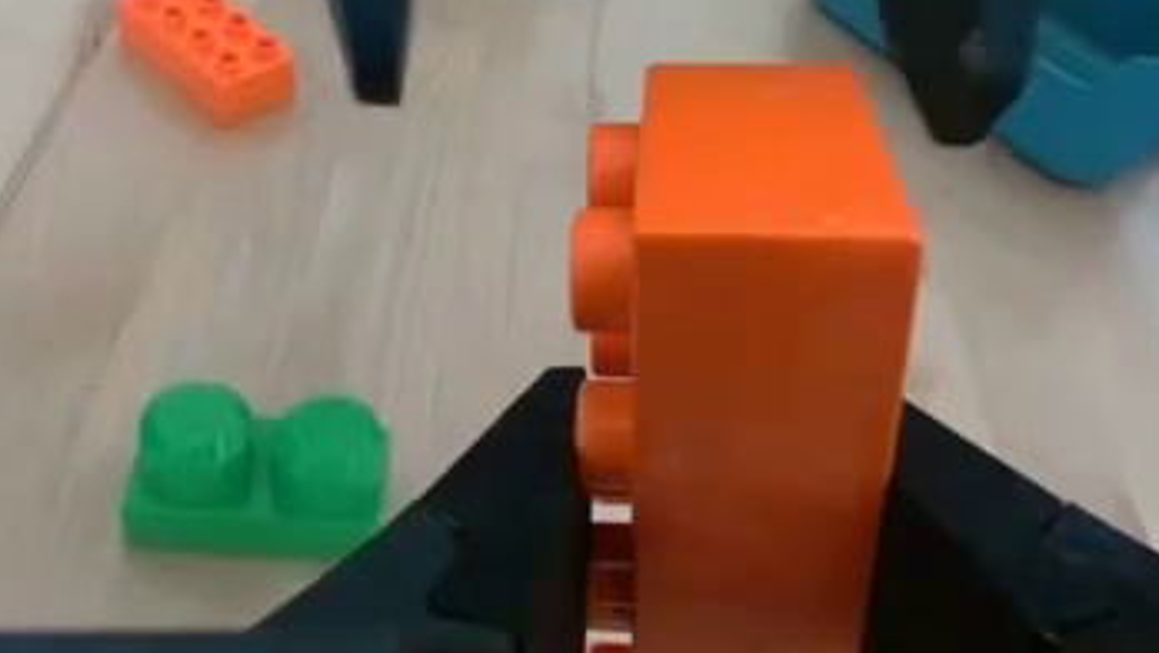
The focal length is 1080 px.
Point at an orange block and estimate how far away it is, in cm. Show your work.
Pixel: (191, 34)
Edges: (176, 85), (238, 11)
Apparent size = sqrt((238 - 176)**2 + (85 - 11)**2) = 97 px
Actual size ~ 3.5 cm
Depth = focal length * actual size / apparent size = 1080 * 3.5 / 97 = 39.0 cm
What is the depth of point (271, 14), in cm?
43.2
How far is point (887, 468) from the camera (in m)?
0.079
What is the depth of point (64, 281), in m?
0.320
